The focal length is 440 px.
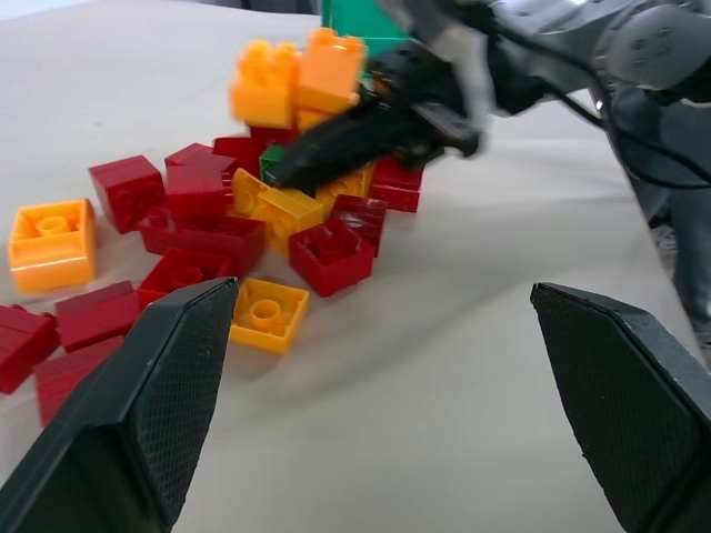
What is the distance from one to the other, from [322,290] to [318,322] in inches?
0.61

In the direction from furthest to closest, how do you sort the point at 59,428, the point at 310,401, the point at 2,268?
the point at 2,268 → the point at 310,401 → the point at 59,428

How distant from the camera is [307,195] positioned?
236 mm

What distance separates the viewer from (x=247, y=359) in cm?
18.9

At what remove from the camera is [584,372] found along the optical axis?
0.264ft

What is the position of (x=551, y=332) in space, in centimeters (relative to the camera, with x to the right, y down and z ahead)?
(4.3, 1.4, 9.6)

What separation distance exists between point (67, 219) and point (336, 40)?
17.3 centimetres

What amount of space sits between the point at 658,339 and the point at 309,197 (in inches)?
7.49

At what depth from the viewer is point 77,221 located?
0.771ft

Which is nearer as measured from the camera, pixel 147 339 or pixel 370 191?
pixel 147 339

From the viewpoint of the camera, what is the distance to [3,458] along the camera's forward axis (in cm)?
15.1

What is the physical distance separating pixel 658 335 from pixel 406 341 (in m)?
0.140

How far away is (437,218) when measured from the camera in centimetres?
28.6

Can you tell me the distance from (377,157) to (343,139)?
0.065 ft

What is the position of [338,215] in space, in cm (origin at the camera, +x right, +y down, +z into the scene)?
(-1.0, -2.9, 24.3)

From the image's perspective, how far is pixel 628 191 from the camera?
13.00 inches

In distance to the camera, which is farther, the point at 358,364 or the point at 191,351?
the point at 358,364

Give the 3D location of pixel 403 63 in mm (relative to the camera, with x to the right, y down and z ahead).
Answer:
(24, -103, 219)

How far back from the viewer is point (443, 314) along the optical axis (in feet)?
0.724

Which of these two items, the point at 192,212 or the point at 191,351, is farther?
the point at 192,212

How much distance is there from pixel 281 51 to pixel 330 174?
2.73 inches

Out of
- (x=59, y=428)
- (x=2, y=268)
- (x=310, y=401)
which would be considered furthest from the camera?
(x=2, y=268)

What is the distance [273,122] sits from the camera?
0.798 feet
